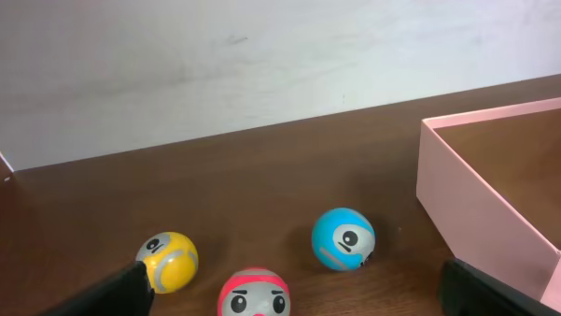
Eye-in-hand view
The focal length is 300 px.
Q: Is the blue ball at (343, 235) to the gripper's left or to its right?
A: Right
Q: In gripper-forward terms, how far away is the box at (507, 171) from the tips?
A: Approximately 0.248 metres
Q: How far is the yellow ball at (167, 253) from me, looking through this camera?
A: Approximately 0.276 metres
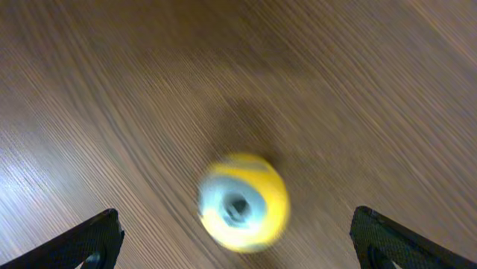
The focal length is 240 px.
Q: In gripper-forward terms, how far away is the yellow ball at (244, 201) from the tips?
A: Approximately 0.037 metres
